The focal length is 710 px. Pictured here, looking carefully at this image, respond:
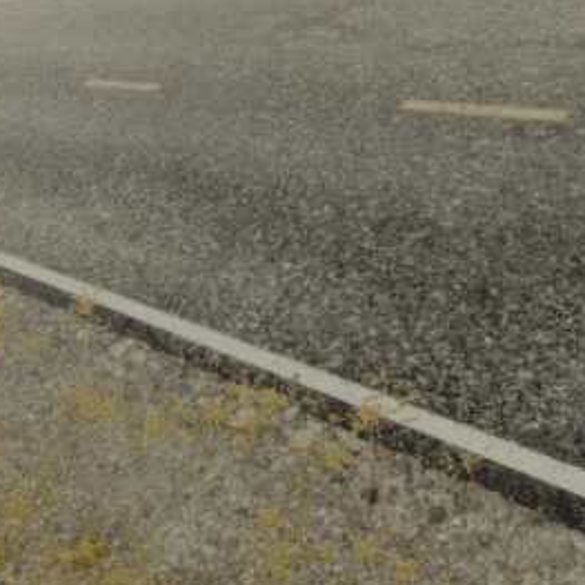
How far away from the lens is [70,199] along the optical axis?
354 inches

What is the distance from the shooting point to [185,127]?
937 cm

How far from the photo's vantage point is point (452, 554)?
4.66 meters

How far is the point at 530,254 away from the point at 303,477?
2.62 m

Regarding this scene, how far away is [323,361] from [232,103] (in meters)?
4.81

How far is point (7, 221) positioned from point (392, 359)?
588 cm

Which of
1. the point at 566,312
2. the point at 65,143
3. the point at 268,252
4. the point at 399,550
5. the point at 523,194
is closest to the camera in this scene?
the point at 399,550

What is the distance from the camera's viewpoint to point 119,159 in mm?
9320

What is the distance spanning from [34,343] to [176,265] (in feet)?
5.82

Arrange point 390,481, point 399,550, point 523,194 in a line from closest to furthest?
point 399,550 < point 390,481 < point 523,194

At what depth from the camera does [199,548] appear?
5.14 meters

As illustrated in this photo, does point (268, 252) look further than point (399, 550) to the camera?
Yes

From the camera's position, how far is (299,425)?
18.6ft

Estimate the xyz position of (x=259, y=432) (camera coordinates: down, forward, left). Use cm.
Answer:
(114, 573, 30)

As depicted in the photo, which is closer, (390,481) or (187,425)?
(390,481)

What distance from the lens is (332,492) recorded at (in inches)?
205

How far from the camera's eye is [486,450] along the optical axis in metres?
4.93

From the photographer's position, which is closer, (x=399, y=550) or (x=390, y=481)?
(x=399, y=550)

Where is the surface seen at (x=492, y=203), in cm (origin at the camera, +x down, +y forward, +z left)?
(-78, 661, -174)

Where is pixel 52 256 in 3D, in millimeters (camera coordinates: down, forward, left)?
(-416, 8219, 2887)

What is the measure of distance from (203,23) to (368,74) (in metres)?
4.26

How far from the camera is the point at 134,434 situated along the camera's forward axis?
19.9ft

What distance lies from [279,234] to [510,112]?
264 centimetres
